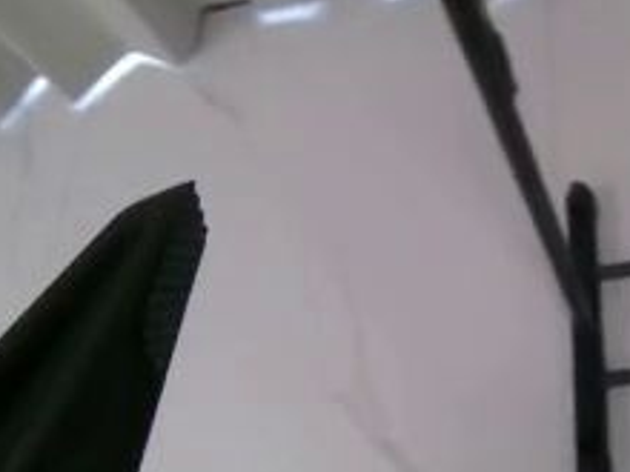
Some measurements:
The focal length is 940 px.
(1) Report the depth value at the surface at (408, 90). Roughly is fine. Spell it out.
Solution: one hundred thirty-eight centimetres
(2) Depth reading at the surface at (201, 401)? Roughly is fine. Spell it out.
Solution: one hundred twenty-six centimetres
(3) What distance is the surface at (302, 310) from the camera at? Roughly is fine. Spell it out.
Solution: one hundred twenty-seven centimetres
(4) Along the viewing direction, how far away is the surface at (539, 58)? Roughly is fine. Spell it out.
Solution: one hundred thirty-two centimetres
(5) What distance is the surface at (362, 344) from the camera at? Roughly is fine. Spell it out.
Solution: one hundred twenty-one centimetres
(6) depth of the surface at (327, 341)
Roughly is fine. Spell it out.
Solution: one hundred twenty-three centimetres
(7) In this picture, how far from the camera is the surface at (430, 107)? Roughly is fine. Spell it out.
Solution: one hundred thirty-five centimetres
